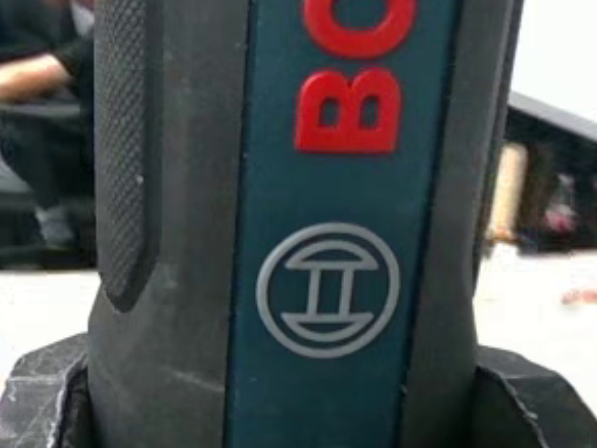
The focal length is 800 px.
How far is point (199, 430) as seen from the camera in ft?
0.224

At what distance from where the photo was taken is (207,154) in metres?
0.062

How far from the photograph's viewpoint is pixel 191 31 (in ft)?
0.199

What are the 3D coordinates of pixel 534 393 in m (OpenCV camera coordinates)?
(0.022, 0.016, 0.076)

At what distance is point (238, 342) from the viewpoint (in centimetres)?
6.6

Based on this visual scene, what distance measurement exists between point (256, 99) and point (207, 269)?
14mm

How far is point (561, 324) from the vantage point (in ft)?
2.438

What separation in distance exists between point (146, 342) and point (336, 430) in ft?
0.060

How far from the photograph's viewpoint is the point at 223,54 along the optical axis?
2.38 inches

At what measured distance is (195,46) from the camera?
0.061 m

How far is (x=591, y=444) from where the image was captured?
0.228ft

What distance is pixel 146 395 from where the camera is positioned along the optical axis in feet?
0.226

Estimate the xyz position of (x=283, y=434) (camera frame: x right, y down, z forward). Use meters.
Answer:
(-0.001, 0.018, 0.069)

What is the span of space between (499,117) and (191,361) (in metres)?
0.033

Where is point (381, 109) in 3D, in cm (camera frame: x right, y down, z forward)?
(0.6, -0.9, 6.3)

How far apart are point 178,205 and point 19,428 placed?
2.5cm
